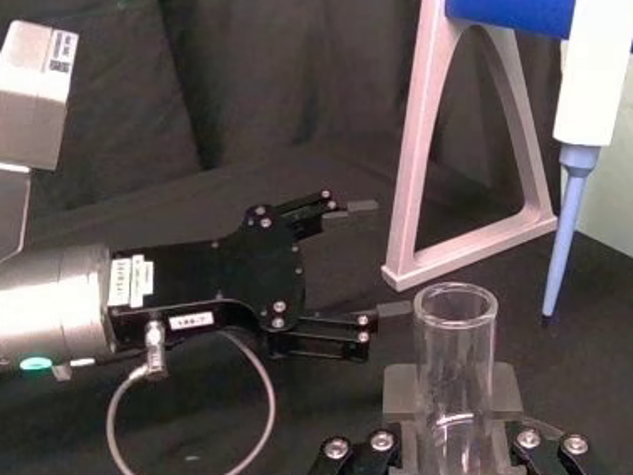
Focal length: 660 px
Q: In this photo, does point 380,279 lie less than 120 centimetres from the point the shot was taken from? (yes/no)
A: Yes
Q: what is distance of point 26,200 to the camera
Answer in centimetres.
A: 28.5 centimetres
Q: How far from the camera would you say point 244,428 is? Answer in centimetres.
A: 41.6 centimetres
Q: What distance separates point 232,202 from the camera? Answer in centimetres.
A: 70.8 centimetres
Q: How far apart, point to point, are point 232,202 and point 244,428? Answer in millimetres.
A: 332 millimetres
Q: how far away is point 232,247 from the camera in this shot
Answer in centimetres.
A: 36.8 centimetres
